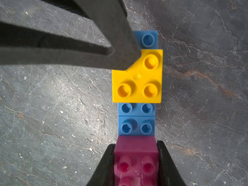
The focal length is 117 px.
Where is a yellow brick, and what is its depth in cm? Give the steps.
Pixel: (138, 80)
Edge pixels: (111, 75), (162, 76)
Size in pixels = √((162 - 111)² + (76 - 75)²) = 51 px
Physical size ≈ 3.2 cm
Distance = focal length × physical size / size in pixels = 117 × 3.2 / 51 = 7.3 cm
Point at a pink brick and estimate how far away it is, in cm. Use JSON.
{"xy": [136, 153], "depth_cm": 8.4}
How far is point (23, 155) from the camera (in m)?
0.193
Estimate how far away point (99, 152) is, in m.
0.188
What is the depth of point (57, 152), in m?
0.190
